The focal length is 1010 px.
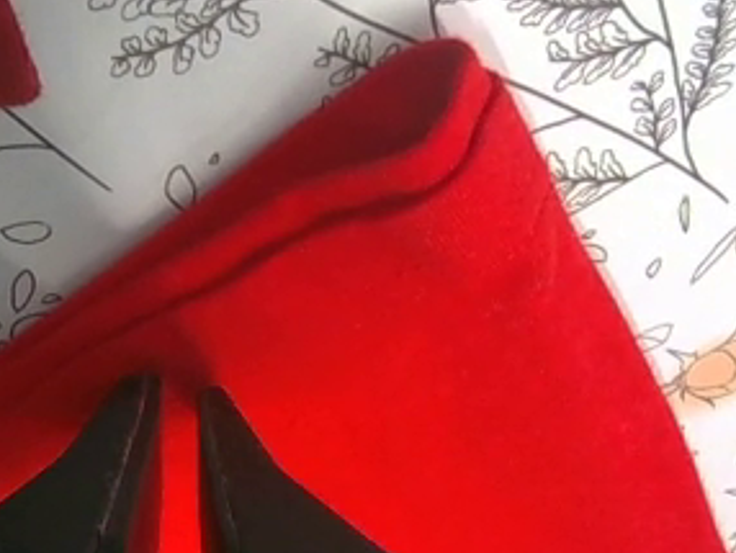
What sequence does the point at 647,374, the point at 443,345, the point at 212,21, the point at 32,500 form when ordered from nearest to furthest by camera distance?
the point at 32,500, the point at 212,21, the point at 443,345, the point at 647,374

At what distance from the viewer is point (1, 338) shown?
133mm

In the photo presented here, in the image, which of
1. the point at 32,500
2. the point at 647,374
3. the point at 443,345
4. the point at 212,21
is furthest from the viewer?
the point at 647,374

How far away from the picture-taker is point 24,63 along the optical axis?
0.292 ft

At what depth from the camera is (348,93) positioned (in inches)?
5.15

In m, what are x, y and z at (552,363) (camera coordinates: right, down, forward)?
(0.030, 0.015, 0.176)

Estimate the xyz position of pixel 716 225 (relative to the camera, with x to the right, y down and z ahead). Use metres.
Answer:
(0.056, -0.008, 0.176)

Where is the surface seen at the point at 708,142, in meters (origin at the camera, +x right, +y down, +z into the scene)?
(0.050, -0.020, 0.163)

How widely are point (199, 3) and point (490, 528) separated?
12.5cm

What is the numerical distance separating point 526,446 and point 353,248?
64 mm

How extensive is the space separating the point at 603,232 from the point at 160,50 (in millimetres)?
81

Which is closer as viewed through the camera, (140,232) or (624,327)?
(140,232)

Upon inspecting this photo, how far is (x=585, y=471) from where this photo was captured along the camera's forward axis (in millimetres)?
198

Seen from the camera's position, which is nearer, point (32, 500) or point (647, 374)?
point (32, 500)

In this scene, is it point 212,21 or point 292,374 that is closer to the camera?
point 212,21

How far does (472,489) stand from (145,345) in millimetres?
78

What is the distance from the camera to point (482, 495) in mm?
194

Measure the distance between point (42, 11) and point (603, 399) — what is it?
121 mm

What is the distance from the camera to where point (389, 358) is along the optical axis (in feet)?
0.529

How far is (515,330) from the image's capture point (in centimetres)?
16.7

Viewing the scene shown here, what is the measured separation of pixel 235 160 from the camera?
13.0 centimetres

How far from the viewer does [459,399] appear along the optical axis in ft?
0.570
